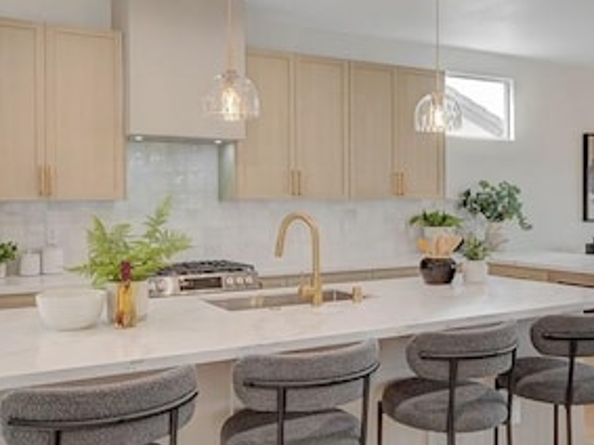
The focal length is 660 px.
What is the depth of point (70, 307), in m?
2.242
